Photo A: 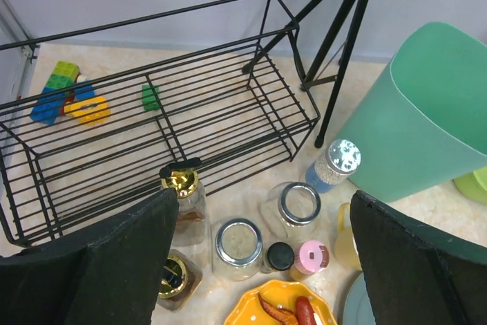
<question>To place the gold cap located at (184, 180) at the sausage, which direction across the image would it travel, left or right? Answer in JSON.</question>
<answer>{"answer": "right"}</answer>
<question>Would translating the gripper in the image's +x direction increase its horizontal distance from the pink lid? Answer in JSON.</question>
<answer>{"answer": false}</answer>
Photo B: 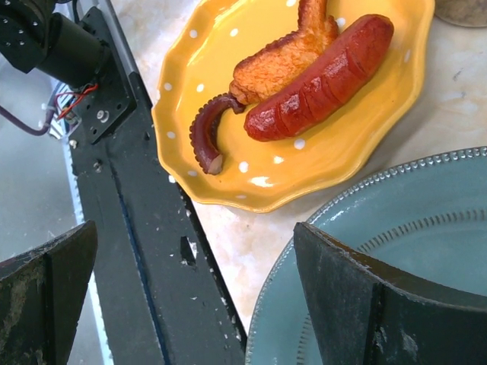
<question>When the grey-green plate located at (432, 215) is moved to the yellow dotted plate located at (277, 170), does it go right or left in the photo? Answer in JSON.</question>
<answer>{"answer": "left"}</answer>
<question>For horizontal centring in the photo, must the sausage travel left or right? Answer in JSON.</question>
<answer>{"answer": "left"}</answer>
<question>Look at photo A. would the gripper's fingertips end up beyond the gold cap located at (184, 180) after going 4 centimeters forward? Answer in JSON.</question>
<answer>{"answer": false}</answer>
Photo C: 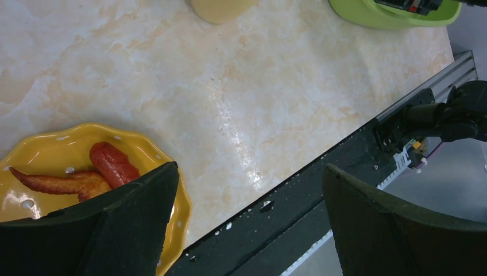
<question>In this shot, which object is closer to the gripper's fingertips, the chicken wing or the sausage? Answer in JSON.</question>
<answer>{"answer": "sausage"}</answer>
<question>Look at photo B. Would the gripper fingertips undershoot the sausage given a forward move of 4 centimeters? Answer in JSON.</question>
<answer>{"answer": true}</answer>
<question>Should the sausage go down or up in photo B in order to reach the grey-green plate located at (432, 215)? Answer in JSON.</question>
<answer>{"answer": "down"}</answer>
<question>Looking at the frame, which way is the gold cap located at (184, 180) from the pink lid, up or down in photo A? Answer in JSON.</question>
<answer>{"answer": "up"}</answer>
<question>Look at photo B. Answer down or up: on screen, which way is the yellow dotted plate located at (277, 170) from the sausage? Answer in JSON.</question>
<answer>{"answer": "down"}</answer>
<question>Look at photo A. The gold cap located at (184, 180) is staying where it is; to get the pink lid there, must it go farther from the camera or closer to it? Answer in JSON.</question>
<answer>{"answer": "closer"}</answer>
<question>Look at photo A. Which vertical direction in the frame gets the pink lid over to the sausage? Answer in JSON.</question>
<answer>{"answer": "down"}</answer>
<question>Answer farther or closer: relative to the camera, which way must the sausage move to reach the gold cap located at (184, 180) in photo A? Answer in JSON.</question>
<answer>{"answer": "closer"}</answer>
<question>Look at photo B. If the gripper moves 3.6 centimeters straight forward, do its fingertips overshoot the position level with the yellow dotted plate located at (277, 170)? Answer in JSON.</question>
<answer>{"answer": false}</answer>
